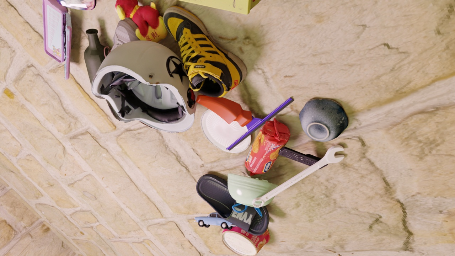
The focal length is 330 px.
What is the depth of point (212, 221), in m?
1.08
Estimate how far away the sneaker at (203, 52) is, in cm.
73.3
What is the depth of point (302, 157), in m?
0.79
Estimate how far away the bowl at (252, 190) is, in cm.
92.0
